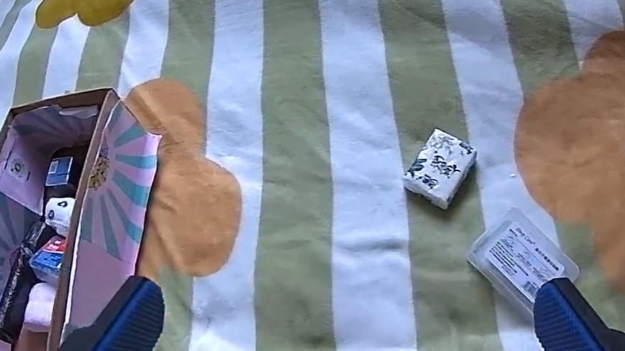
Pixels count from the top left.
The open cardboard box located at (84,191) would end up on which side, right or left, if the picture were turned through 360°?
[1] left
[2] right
1
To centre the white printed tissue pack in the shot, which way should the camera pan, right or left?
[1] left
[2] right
2
